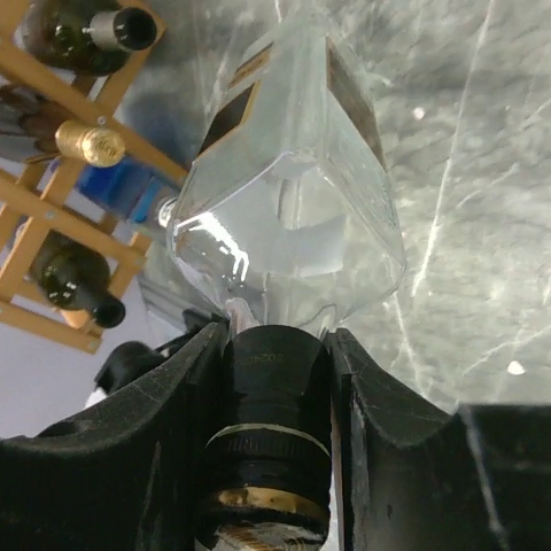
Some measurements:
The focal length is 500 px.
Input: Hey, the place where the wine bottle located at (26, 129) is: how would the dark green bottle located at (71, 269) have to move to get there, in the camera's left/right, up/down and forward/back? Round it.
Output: Left by 0.01 metres / up by 0.12 metres / back by 0.06 metres.
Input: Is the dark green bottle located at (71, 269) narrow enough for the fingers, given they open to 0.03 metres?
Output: No.
